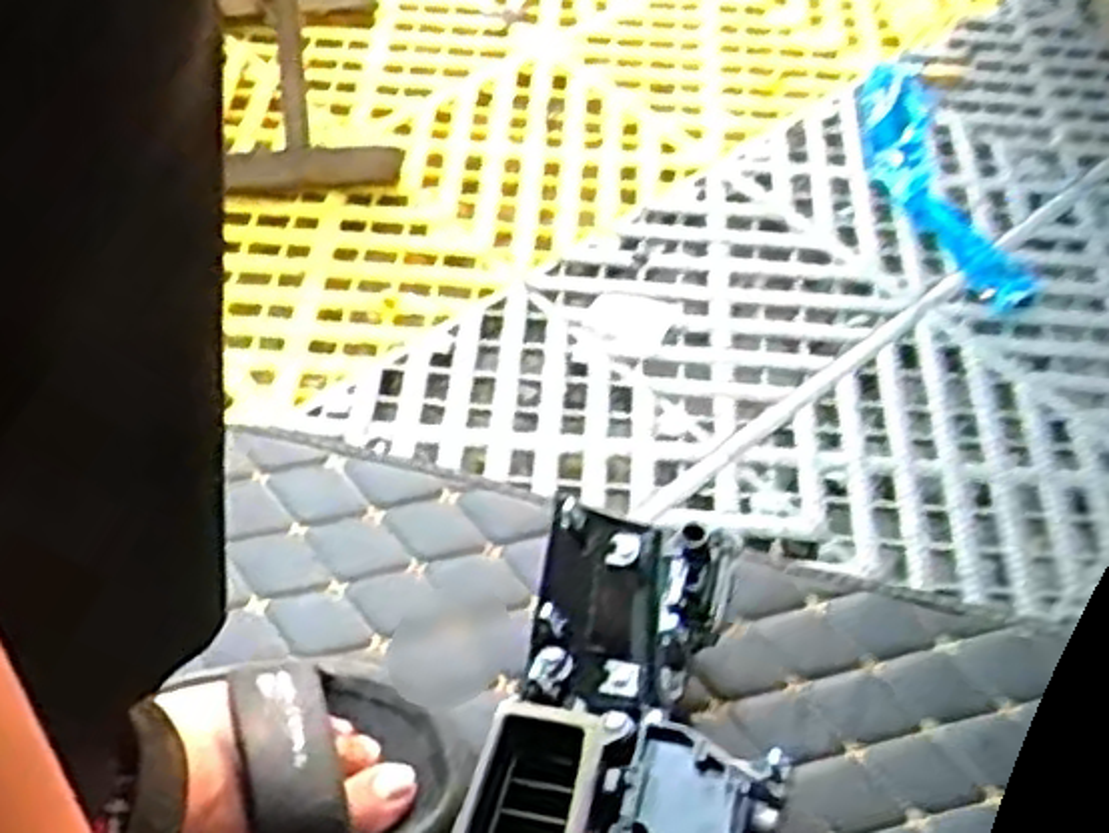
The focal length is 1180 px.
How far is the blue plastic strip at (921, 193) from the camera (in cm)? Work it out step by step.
Opposite edges: (867, 74), (1003, 312)
Physical size ≈ 21.0 cm
Size in pixels = √((1003 - 867)² + (312 - 74)²) = 274 px
Distance from the camera = focal length · physical size / size in pixels = 1180 · 21.0 / 274 = 90.4 cm
